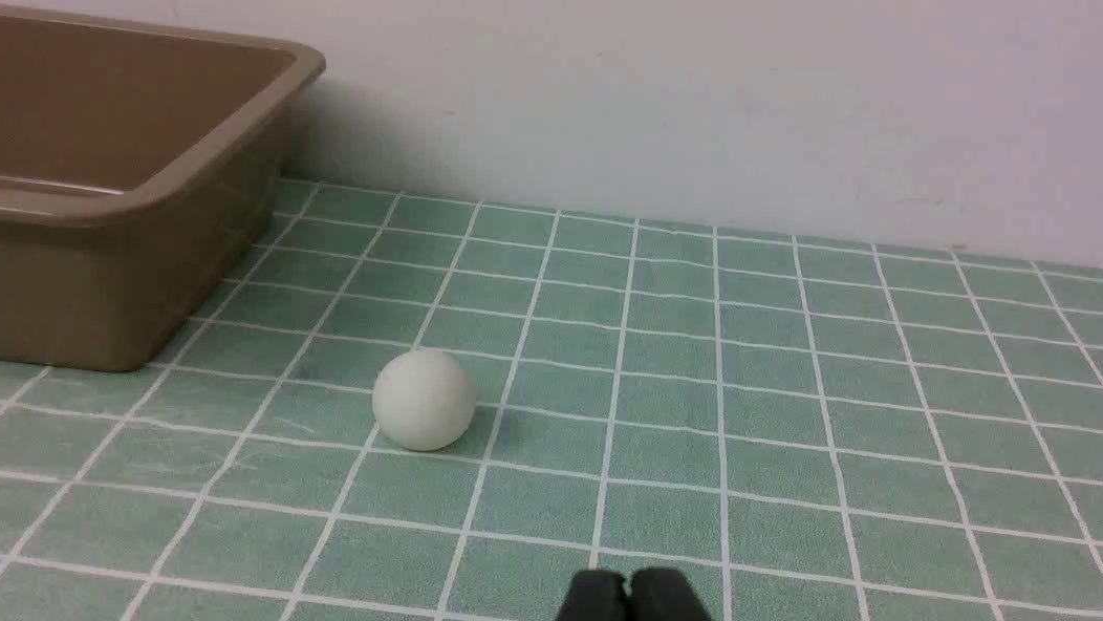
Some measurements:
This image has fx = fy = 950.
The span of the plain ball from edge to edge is 4 centimeters.
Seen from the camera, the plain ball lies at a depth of 36 centimeters.
